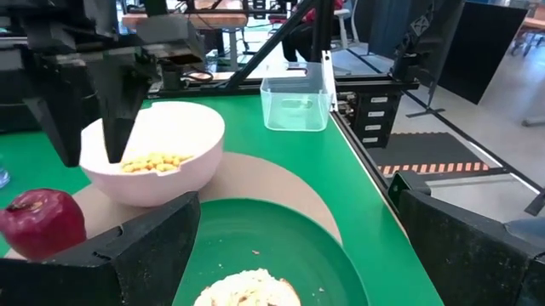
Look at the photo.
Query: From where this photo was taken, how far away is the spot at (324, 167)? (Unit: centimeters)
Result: 45.5
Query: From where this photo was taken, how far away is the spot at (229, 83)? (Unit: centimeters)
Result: 69.0
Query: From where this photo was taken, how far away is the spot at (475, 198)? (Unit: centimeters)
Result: 169.0
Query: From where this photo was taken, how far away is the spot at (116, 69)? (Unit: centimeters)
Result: 19.3
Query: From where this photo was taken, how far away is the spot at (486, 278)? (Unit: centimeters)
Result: 6.9
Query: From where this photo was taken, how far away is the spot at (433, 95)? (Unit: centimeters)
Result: 301.0
